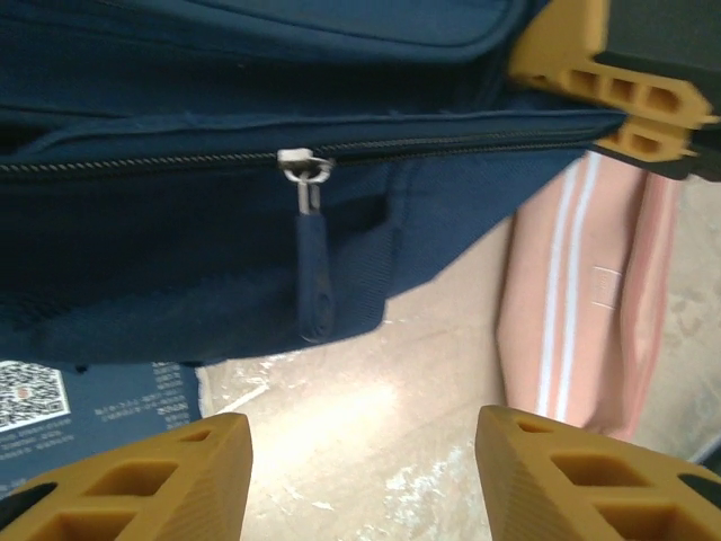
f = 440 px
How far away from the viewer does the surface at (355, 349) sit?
22.4 cm
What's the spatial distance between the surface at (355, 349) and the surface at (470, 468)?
10.7 cm
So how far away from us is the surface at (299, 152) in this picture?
10.9 cm
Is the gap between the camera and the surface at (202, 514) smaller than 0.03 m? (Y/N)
N
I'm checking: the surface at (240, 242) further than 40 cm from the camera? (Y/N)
N
